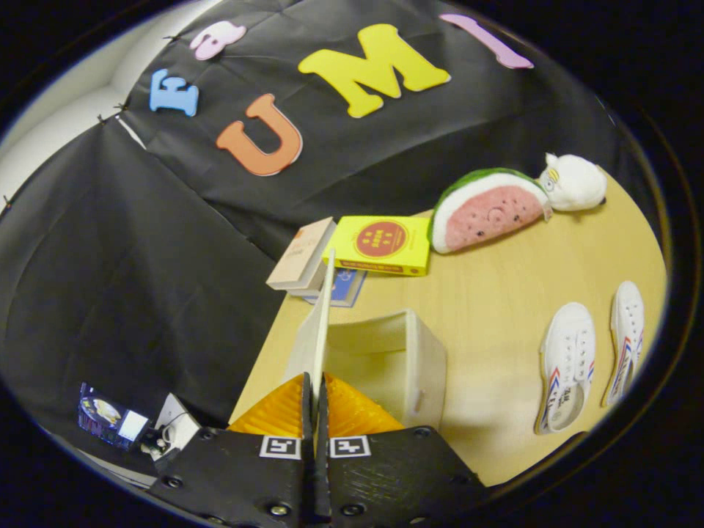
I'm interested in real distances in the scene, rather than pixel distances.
I'm wondering how far point (372, 360) is from point (237, 280).
Answer: I get 82.1cm.
Point to a tan book.
Answer: (303, 257)
What's the z-distance of the blue book from the camera?
Answer: Close to 60.7cm.
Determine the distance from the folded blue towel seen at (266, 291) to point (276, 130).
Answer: No folded blue towel in view, so I can't say.
Please give distance of point (284, 234) from point (325, 268).
Answer: Around 45.7cm, point to point.
Can the camera see the watermelon-slice plush right now? True or false?
Answer: true
